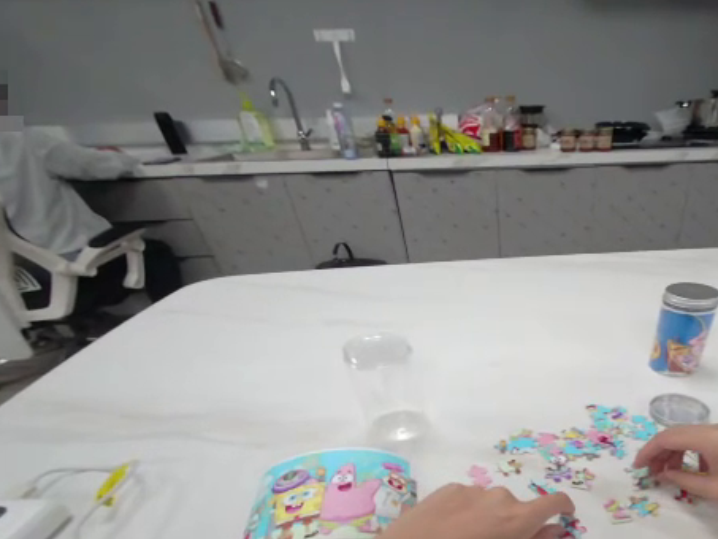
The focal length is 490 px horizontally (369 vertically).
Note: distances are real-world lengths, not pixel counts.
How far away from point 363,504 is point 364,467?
4.2 centimetres

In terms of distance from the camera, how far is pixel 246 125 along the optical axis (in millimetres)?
2655

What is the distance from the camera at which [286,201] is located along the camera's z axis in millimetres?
2292

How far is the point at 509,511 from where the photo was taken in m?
0.24

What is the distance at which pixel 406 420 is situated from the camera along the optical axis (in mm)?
446

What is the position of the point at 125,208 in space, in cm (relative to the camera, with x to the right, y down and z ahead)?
(-84.1, -26.8, 240.3)

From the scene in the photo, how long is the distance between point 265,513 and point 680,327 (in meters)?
0.42

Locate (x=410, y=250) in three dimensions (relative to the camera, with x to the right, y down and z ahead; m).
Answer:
(0.225, -0.108, 2.223)

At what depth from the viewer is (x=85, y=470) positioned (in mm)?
469

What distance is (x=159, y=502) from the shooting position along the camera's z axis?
41.1 cm

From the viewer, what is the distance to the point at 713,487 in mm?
235

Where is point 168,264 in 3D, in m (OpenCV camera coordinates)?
(-0.747, 0.010, 2.476)

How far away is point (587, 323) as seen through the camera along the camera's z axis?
55.3 cm

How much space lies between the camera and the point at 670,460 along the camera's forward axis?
0.30 meters
